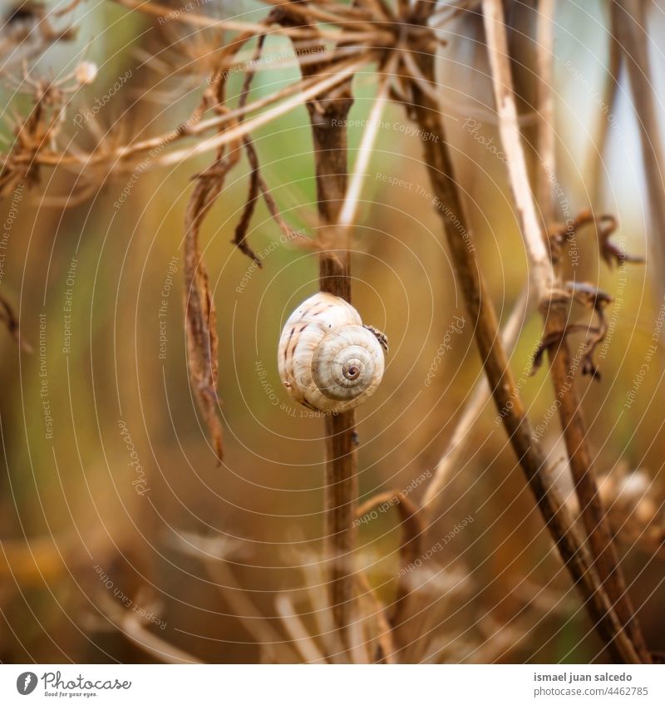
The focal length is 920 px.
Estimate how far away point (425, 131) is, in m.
0.131
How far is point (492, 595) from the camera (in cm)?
14.4
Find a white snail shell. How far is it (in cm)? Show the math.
Position in the image: (330, 355)
Endpoints: (310, 297), (348, 409)
Size in the image = sqrt((348 - 310)^2 + (409 - 297)^2) = 118 px
True size: about 1.6 cm
Distance = focal length * true size / size in the image = 920 * 1.6 / 118 = 12.5 cm
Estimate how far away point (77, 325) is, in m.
0.140
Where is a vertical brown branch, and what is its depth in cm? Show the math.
Position in the image: (333, 282)
Endpoints: (283, 7), (343, 641)
Size in the image = sqrt((343 - 283)^2 + (641 - 7)^2) = 637 px
True size: about 8.5 cm
Distance = focal length * true size / size in the image = 920 * 8.5 / 637 = 12.3 cm
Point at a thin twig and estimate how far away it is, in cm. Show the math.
Position in the image: (502, 374)
Endpoints: (422, 55), (622, 658)
Size in the image = sqrt((622 - 422)^2 + (658 - 55)^2) = 635 px
True size: about 8.9 cm
Distance = focal length * true size / size in the image = 920 * 8.9 / 635 = 12.9 cm
